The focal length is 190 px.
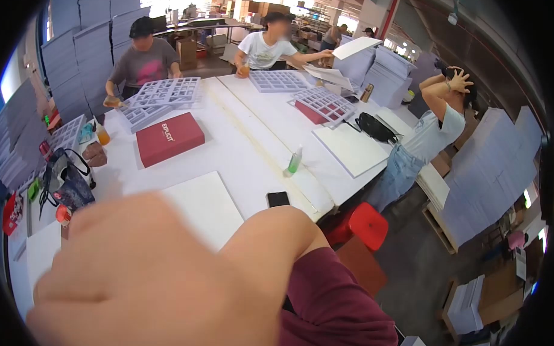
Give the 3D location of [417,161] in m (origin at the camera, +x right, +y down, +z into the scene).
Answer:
(0.766, -0.065, 0.799)

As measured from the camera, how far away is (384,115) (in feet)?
4.586

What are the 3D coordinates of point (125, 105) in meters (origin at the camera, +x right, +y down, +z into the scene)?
(-0.948, -0.435, 0.827)

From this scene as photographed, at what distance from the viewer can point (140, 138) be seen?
0.680 meters

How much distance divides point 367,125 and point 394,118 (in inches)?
24.79

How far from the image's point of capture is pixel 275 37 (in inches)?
51.56

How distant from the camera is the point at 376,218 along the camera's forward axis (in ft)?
3.330

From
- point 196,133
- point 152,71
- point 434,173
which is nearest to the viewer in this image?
point 196,133

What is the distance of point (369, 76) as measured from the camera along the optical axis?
1.619 m

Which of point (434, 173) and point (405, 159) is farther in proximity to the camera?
point (434, 173)

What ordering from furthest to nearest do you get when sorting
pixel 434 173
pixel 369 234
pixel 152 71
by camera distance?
pixel 434 173 → pixel 152 71 → pixel 369 234

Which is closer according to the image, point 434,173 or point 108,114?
point 108,114

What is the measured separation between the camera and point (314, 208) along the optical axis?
2.217 ft

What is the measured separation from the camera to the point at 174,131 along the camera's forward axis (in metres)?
0.745

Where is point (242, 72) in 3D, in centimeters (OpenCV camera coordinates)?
(-25.9, -78.5, 128.8)

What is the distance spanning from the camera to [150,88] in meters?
0.987

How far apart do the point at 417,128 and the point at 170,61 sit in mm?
1833

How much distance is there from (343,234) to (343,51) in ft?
4.309

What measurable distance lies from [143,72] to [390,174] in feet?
6.150

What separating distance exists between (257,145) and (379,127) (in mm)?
914

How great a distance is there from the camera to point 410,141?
83.9 centimetres

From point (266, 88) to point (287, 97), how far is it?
16.8 centimetres
